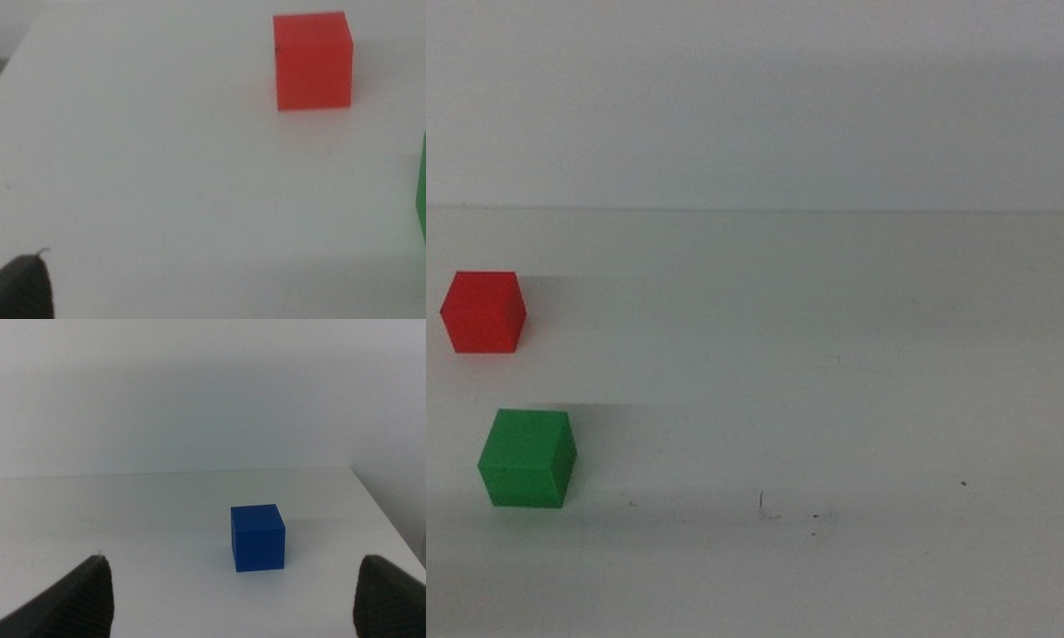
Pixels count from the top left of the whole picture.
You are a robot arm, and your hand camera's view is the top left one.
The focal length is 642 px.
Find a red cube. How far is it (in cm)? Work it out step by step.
Location: (313, 57)
Opposite edges: (312, 14), (316, 110)
Span in pixels = √((316 − 312)² + (110 − 14)²) = 96 px
True span ≈ 6.7 cm
Distance from the camera = focal length × true span ÷ span in pixels = 642 × 6.7 ÷ 96 = 44.8 cm
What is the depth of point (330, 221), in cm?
35.2
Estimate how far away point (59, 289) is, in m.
0.324
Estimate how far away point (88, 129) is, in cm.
44.4
